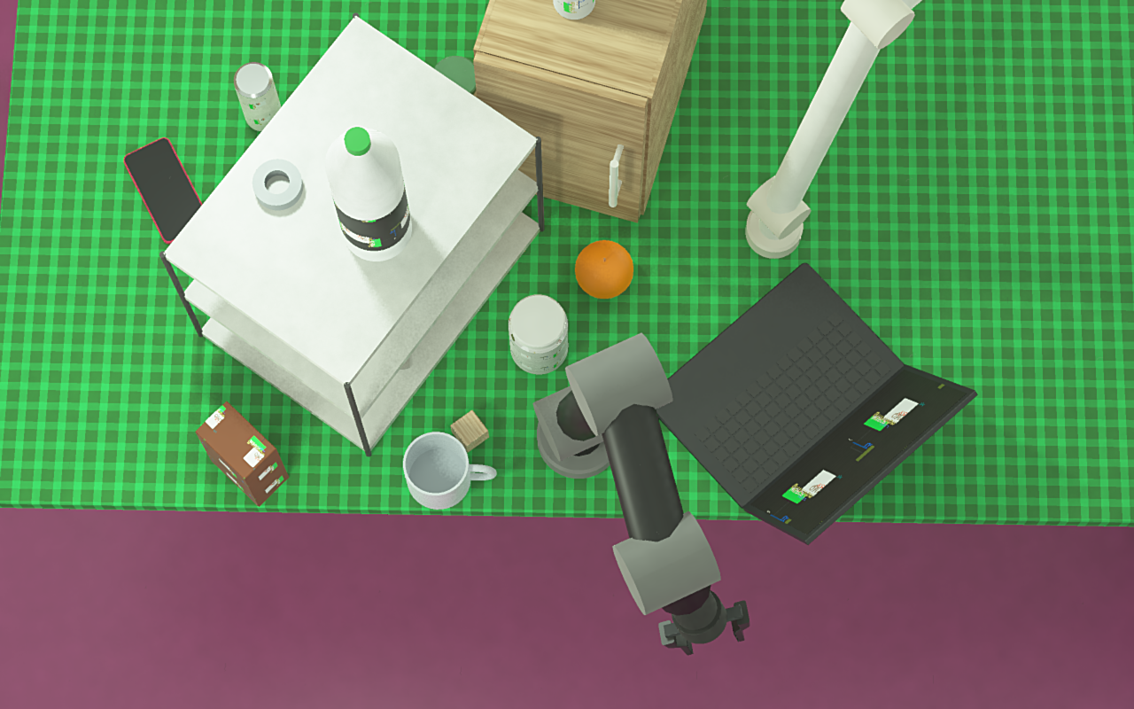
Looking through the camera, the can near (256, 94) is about 11.7 ft away.
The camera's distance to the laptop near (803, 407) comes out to 11.7 ft.
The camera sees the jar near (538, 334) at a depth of 11.4 ft.
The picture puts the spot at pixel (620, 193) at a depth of 11.7 ft.
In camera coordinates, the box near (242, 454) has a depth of 11.1 ft.
